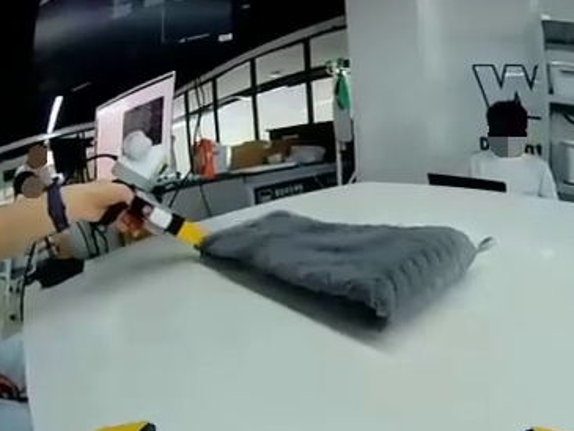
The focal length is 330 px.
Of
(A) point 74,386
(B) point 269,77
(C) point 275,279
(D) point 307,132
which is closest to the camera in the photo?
(A) point 74,386

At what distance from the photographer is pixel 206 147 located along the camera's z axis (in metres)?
2.455

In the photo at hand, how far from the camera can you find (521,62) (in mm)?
1866

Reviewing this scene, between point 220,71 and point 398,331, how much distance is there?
17.784 feet

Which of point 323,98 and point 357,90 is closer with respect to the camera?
point 357,90

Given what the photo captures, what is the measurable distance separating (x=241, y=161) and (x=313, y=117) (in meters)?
1.320

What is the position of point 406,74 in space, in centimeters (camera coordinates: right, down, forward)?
(93.9, -122.6, 248.8)

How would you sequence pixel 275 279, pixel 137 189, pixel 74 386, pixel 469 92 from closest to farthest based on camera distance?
pixel 74 386 < pixel 275 279 < pixel 137 189 < pixel 469 92

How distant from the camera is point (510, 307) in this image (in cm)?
25.0

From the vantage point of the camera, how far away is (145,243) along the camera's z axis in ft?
2.340

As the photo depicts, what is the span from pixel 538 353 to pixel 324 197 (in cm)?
78.0

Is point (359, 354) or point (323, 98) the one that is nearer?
point (359, 354)

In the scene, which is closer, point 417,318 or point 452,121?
point 417,318

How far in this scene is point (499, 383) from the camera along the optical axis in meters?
0.163

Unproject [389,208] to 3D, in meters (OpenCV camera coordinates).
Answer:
(0.228, -0.019, 0.723)

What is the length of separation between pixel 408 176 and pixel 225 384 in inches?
104.74

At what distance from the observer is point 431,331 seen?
240 mm

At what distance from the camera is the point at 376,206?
75.3 centimetres

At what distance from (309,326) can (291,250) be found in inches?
4.11

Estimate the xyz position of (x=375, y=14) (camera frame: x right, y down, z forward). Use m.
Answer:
(0.691, -1.860, 2.536)

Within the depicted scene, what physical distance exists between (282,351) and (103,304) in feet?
0.964

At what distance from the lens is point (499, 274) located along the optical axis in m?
0.322

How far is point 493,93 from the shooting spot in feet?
6.858
